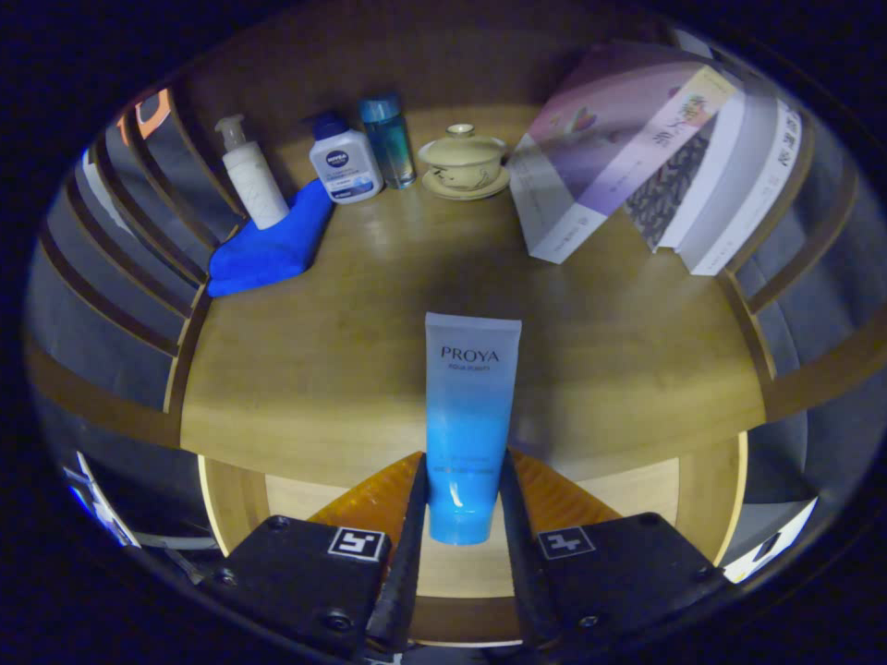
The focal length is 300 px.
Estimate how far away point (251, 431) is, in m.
0.171
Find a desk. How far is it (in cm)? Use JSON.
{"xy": [608, 351], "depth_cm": 18.4}
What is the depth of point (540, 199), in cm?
20.0
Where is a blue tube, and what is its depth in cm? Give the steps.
Position in the image: (467, 419)
Edge pixels: (426, 427), (507, 435)
Size in the image = sqrt((507 - 426)**2 + (435 - 427)**2) = 81 px
Real size ~ 3.3 cm
Depth = focal length * real size / size in the image = 300 * 3.3 / 81 = 12.2 cm
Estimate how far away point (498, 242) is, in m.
0.234
